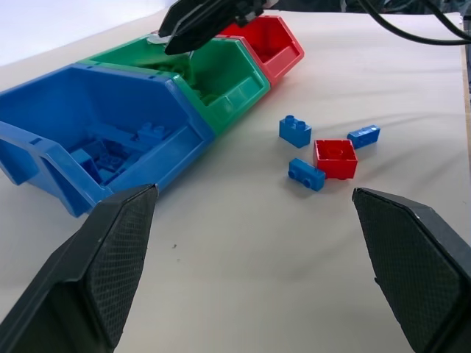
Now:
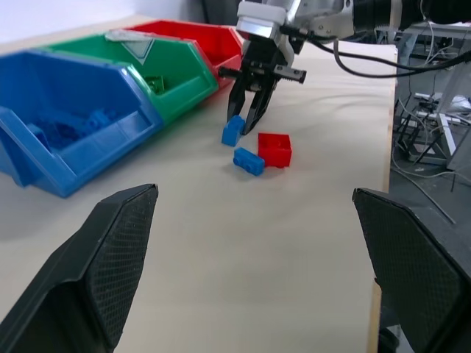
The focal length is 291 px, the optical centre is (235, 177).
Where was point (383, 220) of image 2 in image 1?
on the gripper
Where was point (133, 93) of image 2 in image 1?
[180, 106]
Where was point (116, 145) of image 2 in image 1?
[167, 168]
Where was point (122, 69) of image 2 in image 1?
[168, 81]
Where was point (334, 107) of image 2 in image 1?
[403, 100]
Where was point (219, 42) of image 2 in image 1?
[267, 33]
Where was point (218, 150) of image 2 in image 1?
[273, 161]
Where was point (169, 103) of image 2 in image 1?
[219, 113]
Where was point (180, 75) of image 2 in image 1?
[227, 76]
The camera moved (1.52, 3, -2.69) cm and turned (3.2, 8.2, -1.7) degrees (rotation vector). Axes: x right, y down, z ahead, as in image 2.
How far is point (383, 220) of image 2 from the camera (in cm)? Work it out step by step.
Same point in image 1: it moves with the camera, so can't triangulate
Depth ≈ 8.3 cm
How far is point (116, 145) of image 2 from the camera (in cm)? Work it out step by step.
Same point in image 1: (167, 168)
Lens distortion: small
Without the rotation = (167, 168) rotated by (-3.2, -8.2, 1.7) degrees = (121, 182)
Shift in y = 182 - 145 = 37 px
Pixels from centre = 182 - 177 = 5 px
Depth = (focal length × move down - pixels from centre × move ahead) / shift = (291 × 3 - 5 × (-2.69)) / 37 = (873 - (-13.45)) / 37 = 886.45 / 37 = 24.0 cm
